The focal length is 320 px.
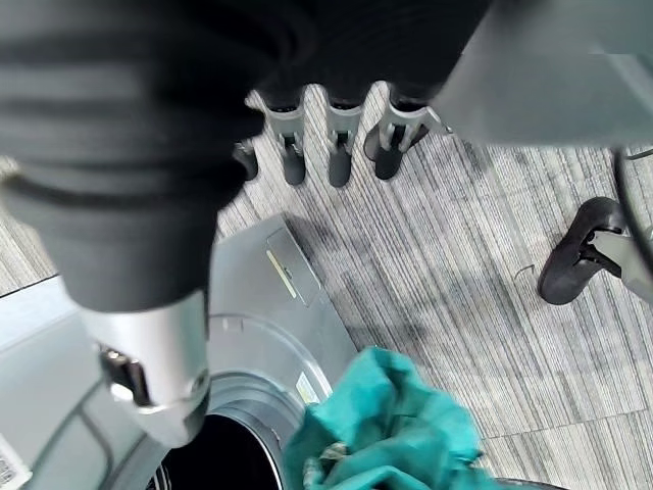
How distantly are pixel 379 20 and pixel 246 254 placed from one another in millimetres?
362

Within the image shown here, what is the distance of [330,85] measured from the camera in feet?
0.296

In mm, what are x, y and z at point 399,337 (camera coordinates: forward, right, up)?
(596, 165, -143)

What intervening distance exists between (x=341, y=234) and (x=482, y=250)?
0.229m

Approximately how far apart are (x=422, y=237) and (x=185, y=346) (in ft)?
1.674

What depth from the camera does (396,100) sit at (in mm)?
120

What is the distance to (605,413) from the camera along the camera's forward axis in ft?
1.815

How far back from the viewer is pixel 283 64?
68 mm

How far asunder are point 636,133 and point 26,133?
0.397 feet

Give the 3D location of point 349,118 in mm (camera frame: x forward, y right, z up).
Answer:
(142, 17, 62)

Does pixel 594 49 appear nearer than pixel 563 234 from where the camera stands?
Yes

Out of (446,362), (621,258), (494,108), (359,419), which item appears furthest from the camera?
(446,362)

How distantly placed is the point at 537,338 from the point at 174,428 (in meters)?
0.622

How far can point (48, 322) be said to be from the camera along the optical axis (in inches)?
9.12

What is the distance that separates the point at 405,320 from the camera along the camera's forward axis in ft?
1.908

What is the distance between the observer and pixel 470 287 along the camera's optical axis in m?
0.539

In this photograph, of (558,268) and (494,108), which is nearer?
(494,108)

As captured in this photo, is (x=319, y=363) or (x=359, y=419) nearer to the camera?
(x=359, y=419)

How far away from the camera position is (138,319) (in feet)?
0.205

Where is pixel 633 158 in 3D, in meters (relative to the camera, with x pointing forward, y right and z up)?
(0.430, 0.438, 0.138)

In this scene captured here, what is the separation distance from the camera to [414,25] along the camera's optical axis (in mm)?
69

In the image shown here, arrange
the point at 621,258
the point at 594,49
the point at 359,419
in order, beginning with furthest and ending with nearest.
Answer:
1. the point at 621,258
2. the point at 359,419
3. the point at 594,49

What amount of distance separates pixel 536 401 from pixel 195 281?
0.707 metres
